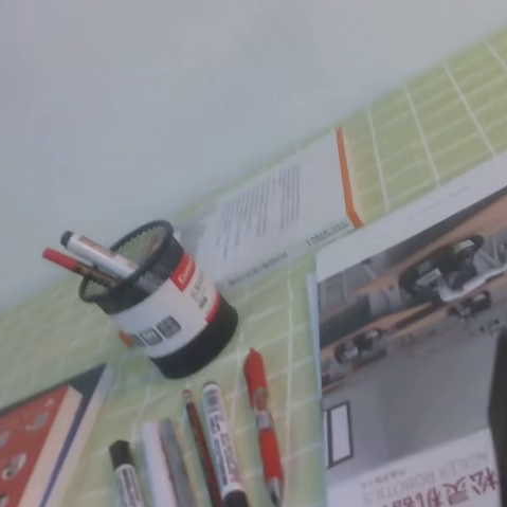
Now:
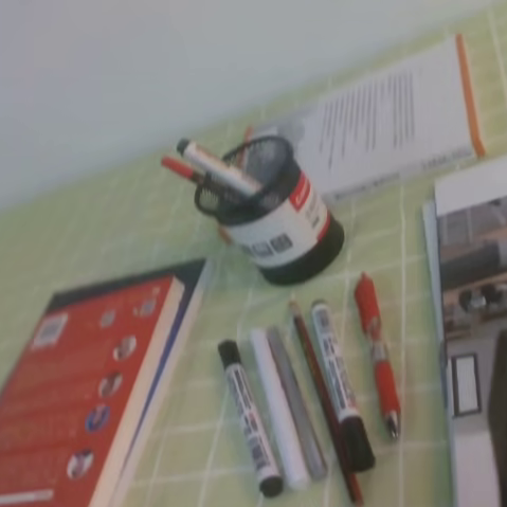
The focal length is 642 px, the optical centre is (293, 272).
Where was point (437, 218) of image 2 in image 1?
[318, 284]
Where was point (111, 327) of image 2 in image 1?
[3, 448]
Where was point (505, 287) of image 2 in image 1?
[374, 334]
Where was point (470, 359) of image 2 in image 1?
[343, 407]
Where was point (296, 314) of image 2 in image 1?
[189, 401]
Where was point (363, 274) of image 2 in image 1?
[252, 349]
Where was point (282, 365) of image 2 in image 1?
[171, 454]
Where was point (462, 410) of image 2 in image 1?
[335, 459]
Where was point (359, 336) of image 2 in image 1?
[248, 411]
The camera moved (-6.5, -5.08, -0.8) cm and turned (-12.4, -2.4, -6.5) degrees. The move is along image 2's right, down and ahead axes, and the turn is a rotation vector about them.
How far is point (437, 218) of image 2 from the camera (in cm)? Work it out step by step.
Same point in image 1: (318, 284)
Lens distortion: small
Without the rotation = (318, 284) rotated by (12.4, 2.4, 6.5) degrees = (352, 148)
Shift in x = 352 - 437 = -85 px
Pixels from centre = 352 - 293 = 59 px
Depth = (focal length * move right - pixels from centre * move ahead) / shift = (642 * (-6.5) - 59 * (-0.8)) / (-85) = (-4173 - (-47.2)) / (-85) = -4125.8 / (-85) = 48.5 cm
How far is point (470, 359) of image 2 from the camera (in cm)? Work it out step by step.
Same point in image 1: (343, 407)
Lens distortion: small
Without the rotation = (343, 407) rotated by (12.4, 2.4, 6.5) degrees = (361, 273)
Shift in x = 361 - 470 = -109 px
Pixels from centre = 361 - 293 = 68 px
Depth = (focal length * move right - pixels from centre * move ahead) / shift = (642 * (-6.5) - 68 * (-0.8)) / (-109) = (-4173 - (-54.4)) / (-109) = -4118.6 / (-109) = 37.8 cm
